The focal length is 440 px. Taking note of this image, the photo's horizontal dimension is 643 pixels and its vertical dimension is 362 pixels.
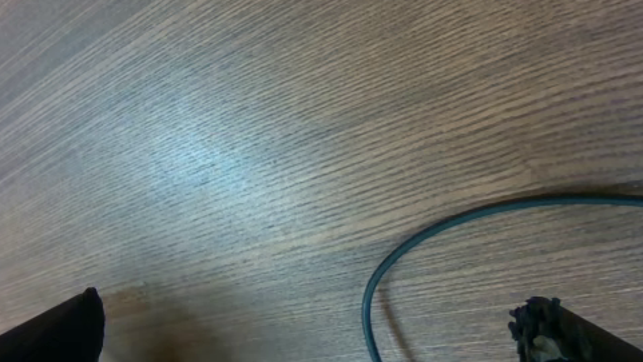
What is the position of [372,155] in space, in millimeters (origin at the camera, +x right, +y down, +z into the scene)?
(22, -11, 193)

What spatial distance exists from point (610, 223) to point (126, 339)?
0.263 meters

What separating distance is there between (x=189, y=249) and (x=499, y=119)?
170 mm

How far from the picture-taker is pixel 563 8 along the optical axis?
157 millimetres

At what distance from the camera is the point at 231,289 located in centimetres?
23.2

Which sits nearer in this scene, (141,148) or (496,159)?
(496,159)

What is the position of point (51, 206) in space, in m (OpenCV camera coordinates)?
(-0.176, 0.016, 0.278)

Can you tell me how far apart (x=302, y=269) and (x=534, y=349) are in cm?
13.3

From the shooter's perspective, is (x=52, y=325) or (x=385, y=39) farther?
(x=385, y=39)

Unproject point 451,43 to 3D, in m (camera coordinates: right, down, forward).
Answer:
(0.052, -0.056, 0.173)

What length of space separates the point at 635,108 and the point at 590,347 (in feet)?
0.383

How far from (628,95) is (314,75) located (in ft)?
0.400

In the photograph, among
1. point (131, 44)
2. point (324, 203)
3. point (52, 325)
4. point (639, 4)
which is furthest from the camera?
point (131, 44)

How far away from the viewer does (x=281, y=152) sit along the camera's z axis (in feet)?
0.687

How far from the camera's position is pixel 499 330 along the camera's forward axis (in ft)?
0.601

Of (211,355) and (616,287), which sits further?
(211,355)

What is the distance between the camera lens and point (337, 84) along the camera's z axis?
194mm

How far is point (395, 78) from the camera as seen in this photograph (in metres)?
0.184

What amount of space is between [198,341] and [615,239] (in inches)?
8.17

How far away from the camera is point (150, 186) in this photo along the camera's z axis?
24.3 centimetres

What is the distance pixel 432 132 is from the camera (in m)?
0.181

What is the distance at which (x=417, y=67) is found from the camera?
18.0 cm

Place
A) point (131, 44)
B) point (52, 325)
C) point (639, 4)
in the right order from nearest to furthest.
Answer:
point (52, 325)
point (639, 4)
point (131, 44)
